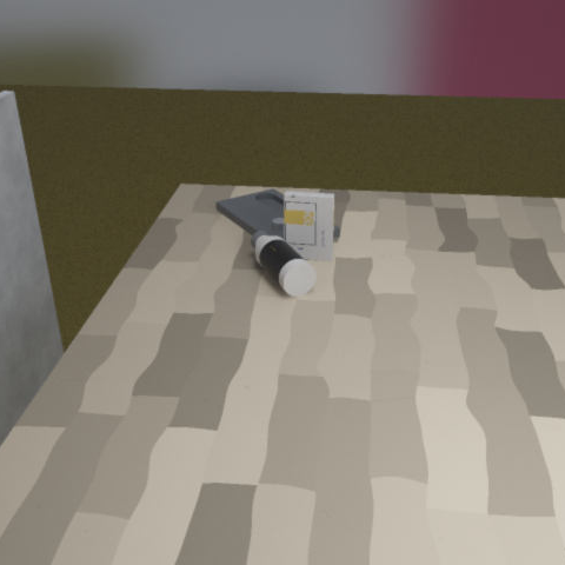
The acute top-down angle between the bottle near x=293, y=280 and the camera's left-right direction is 66°.
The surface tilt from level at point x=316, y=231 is 90°.
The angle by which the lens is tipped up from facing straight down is 61°.
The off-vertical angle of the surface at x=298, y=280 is 0°.
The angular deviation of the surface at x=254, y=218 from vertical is 90°.
